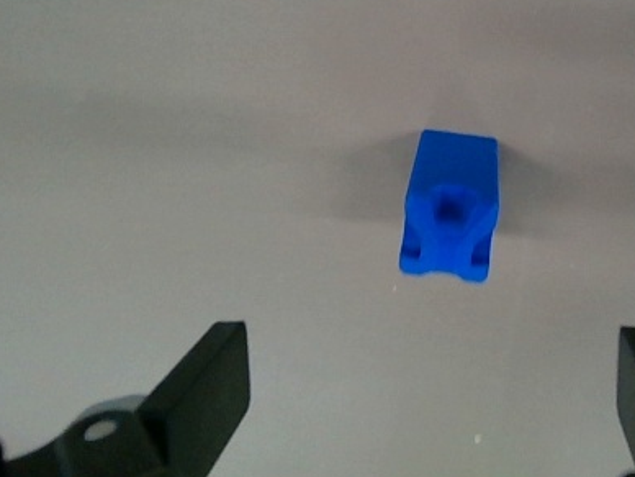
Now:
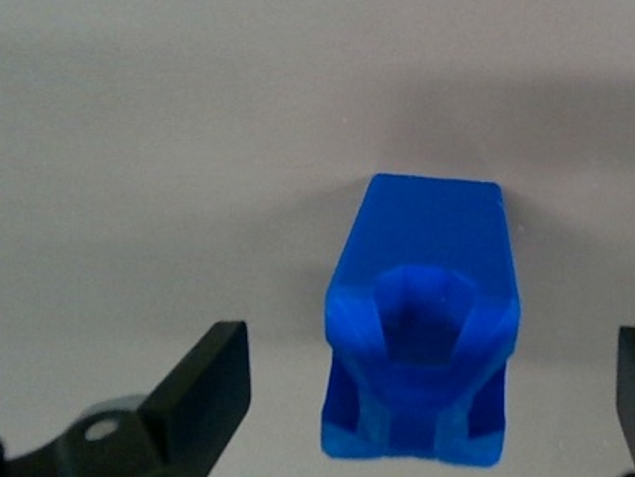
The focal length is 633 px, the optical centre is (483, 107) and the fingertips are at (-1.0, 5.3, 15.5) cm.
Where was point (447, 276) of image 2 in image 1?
[464, 191]
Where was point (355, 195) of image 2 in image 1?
[412, 142]
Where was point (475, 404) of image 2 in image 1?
[475, 250]
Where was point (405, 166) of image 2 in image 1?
[441, 125]
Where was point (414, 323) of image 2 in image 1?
[447, 211]
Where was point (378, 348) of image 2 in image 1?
[430, 220]
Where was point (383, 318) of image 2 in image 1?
[433, 208]
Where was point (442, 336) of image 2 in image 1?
[460, 218]
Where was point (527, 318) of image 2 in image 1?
[506, 212]
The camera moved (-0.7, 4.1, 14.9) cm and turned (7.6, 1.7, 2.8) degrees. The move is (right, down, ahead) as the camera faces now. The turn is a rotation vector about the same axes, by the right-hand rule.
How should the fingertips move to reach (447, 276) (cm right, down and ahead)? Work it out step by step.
In image 1: (464, 191)
Lens distortion: small
With the camera's turn undone = (464, 191) rotated by (-7.6, -1.7, -2.8) degrees = (451, 280)
Disparity in x = 451 - 447 = 4 px, too small to triangulate
Depth by eye ≈ 15.8 cm
Right of the camera = (x - centre x) * depth / focal length = (447 - 483) * 15.8 / 633 = -0.9 cm
Down from the camera = (y - centre y) * depth / focal length = (276 - 107) * 15.8 / 633 = 4.2 cm
Offset = (right, down, depth) - fingertips = (-0.9, 4.2, 15.8) - (-1.0, 5.3, 15.5) = (0.1, -1.1, 0.3) cm
Is that point where the fingertips would close? maybe
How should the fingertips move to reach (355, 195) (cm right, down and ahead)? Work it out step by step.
In image 1: (412, 142)
Lens distortion: small
With the camera's turn undone = (412, 142) rotated by (-7.6, -1.7, -2.8) degrees = (395, 232)
Disparity in x = 395 - 355 = 40 px
Pixels from centre = 395 - 483 = -88 px
Depth = (focal length * move right - pixels from centre * move ahead) / disparity = (633 * (-0.7) - (-88) * 14.9) / 40 = (-443.1 - (-1311.2)) / 40 = 868.1 / 40 = 21.7 cm
Right of the camera = (x - centre x) * depth / focal length = (355 - 483) * 21.7 / 633 = -4.4 cm
Down from the camera = (y - centre y) * depth / focal length = (195 - 107) * 21.7 / 633 = 3.0 cm
Offset = (right, down, depth) - fingertips = (-4.4, 3.0, 21.7) - (-1.0, 5.3, 15.5) = (-3.4, -2.3, 6.2) cm
Is that point where the fingertips would close? no
